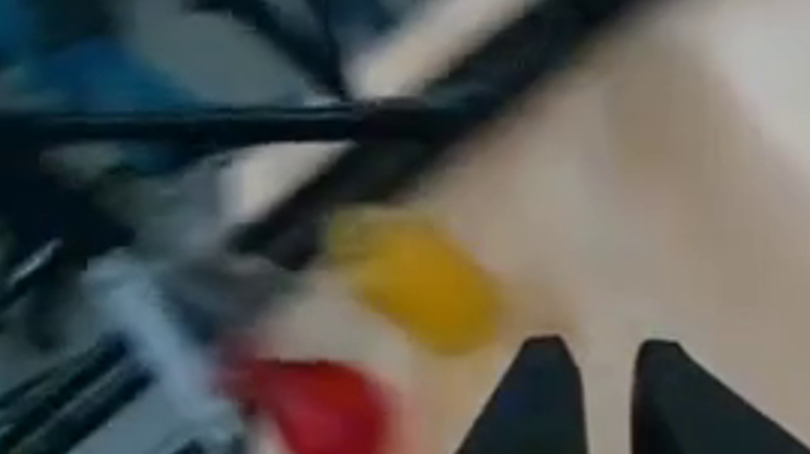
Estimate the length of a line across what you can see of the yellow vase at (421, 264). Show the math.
True size: about 5.7 cm
Edges: (386, 316), (444, 232)
Apparent size = sqrt((444 - 386)^2 + (316 - 232)^2) = 102 px
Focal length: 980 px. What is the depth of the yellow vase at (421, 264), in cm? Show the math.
Depth = focal length * true size / apparent size = 980 * 5.7 / 102 = 54.8 cm
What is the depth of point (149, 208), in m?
0.658
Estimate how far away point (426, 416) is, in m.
0.566
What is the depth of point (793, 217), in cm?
49.5
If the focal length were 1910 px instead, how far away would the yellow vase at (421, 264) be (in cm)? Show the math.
Depth = focal length * true size / apparent size = 1910 * 5.7 / 102 = 106.7 cm
